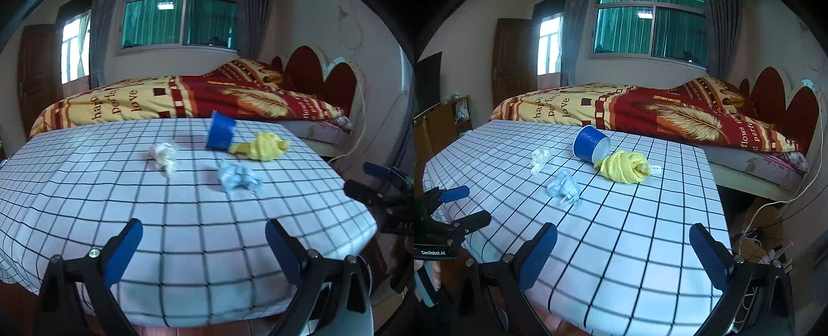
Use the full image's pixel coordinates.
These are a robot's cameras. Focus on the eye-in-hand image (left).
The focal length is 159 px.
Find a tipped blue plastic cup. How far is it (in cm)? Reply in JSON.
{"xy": [220, 132], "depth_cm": 30.4}
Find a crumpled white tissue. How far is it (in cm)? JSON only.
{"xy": [163, 155], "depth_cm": 26.9}
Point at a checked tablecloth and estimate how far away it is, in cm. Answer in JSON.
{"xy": [181, 212], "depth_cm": 20.6}
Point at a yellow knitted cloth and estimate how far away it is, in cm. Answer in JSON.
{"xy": [261, 147], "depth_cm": 29.2}
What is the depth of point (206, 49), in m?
1.513
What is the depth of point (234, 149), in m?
0.327
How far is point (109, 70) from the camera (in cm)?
143.3
